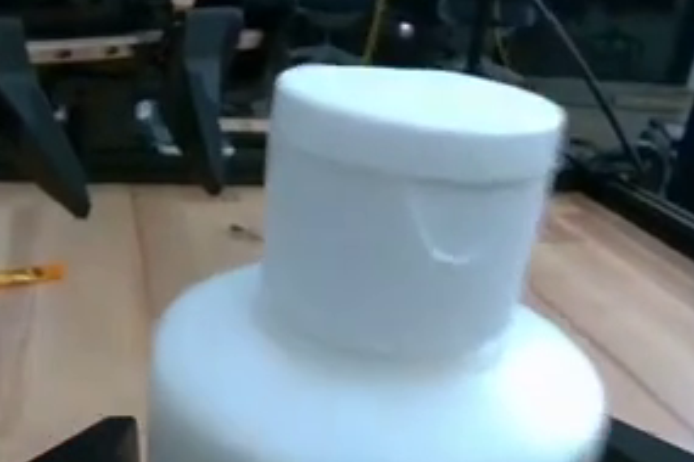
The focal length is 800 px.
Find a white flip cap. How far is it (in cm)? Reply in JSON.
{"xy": [412, 154], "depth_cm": 6.5}
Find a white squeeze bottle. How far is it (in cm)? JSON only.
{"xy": [381, 404], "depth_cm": 7.3}
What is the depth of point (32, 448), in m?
0.28
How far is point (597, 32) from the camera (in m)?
4.85
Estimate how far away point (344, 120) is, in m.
0.07
